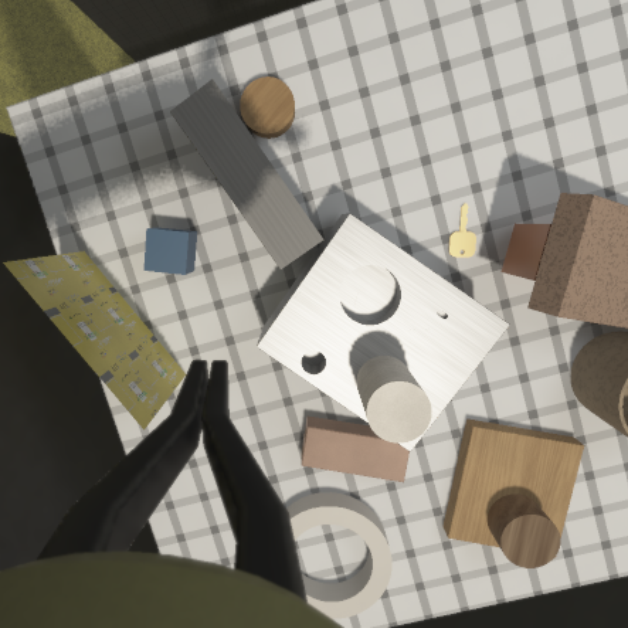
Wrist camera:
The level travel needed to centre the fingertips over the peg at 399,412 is 5 inches.
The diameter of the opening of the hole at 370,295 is 2 inches.
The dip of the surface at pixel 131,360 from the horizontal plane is 90°.
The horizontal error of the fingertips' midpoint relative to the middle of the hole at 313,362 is 3 inches.
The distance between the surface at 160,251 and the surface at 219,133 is 5 inches.
